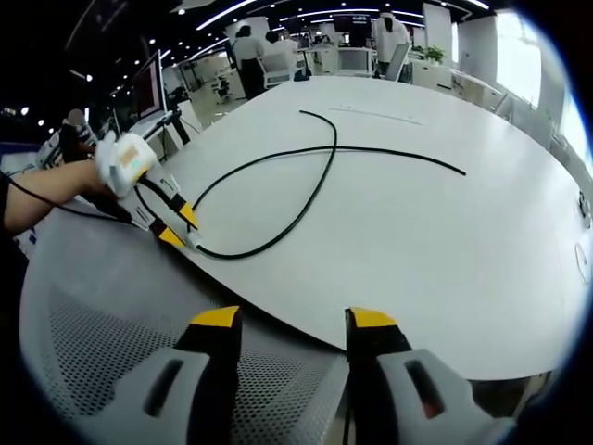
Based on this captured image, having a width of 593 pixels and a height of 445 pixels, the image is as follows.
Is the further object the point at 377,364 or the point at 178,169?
the point at 178,169

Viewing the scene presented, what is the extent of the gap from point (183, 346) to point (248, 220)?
25.7 centimetres

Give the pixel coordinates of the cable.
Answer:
[322, 178]

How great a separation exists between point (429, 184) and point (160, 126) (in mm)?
742

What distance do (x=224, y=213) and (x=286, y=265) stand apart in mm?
157

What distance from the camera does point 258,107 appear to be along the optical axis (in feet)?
2.244

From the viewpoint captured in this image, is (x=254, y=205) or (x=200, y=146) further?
(x=200, y=146)

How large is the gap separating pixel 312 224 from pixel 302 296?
0.105 m

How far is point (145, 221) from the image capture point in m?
0.221

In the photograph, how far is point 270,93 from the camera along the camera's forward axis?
32.20 inches

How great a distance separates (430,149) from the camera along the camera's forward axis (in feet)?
1.135

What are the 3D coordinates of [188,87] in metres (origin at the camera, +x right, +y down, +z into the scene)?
(-3.228, -4.105, 4.085)

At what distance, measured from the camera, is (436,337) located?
152mm

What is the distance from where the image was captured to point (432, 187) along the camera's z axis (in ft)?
0.923

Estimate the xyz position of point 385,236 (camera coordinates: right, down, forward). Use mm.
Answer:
(121, 16, 246)

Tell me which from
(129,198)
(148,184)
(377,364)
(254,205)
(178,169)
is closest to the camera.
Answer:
(377,364)

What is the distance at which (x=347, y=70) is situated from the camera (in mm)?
1713

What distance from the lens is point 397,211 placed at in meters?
0.266
